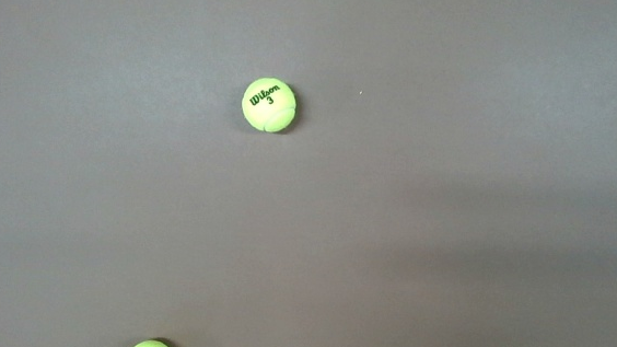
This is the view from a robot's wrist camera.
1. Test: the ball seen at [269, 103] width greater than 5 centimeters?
yes
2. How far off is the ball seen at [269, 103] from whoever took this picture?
The ball seen at [269, 103] has a depth from the camera of 52.7 centimeters.
